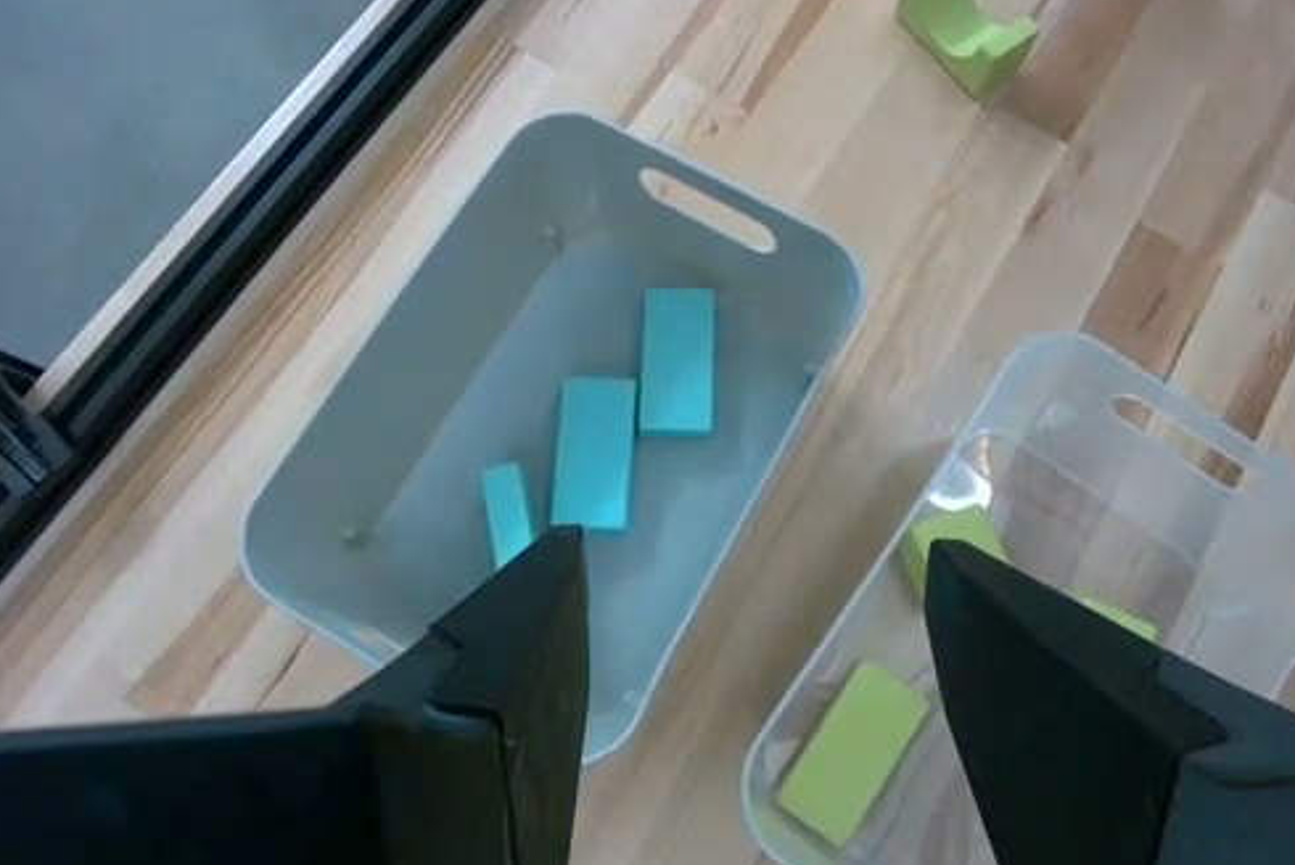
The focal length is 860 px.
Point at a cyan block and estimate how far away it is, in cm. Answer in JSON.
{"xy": [503, 477], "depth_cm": 32.0}
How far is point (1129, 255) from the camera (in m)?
0.389
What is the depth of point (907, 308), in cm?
37.9
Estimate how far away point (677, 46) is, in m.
0.409
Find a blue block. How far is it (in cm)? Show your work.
Location: (675, 411)
Endpoints: (677, 289), (677, 435)
Span in pixels = 435 - 289 = 146 px
Physical span: about 6.1 cm
Depth = focal length * physical span / span in pixels = 860 * 6.1 / 146 = 35.9 cm
